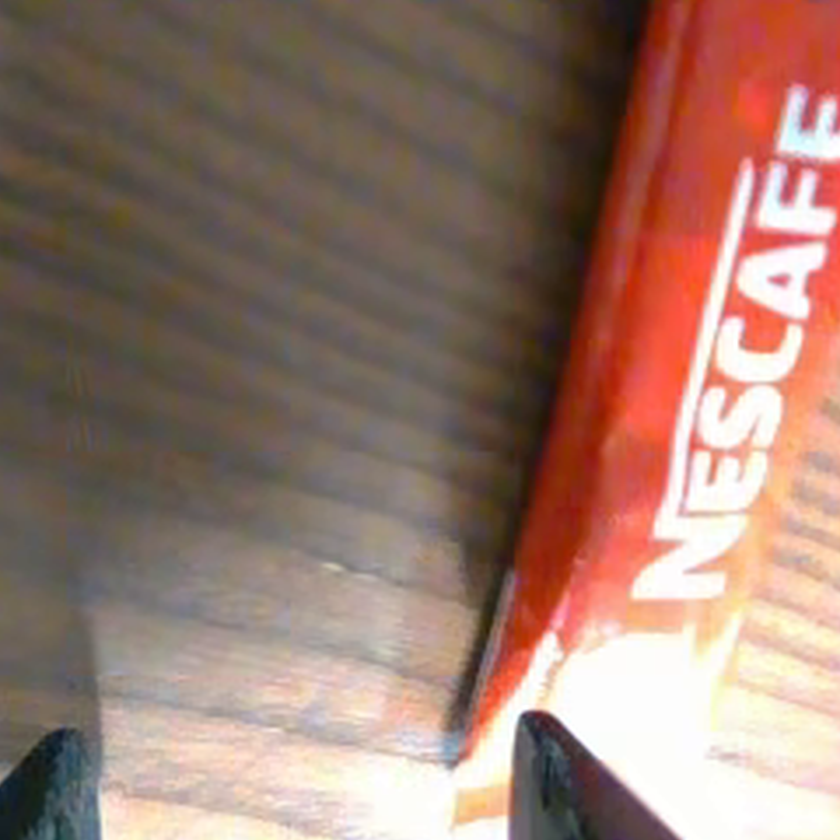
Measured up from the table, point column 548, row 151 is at 0.0 centimetres.
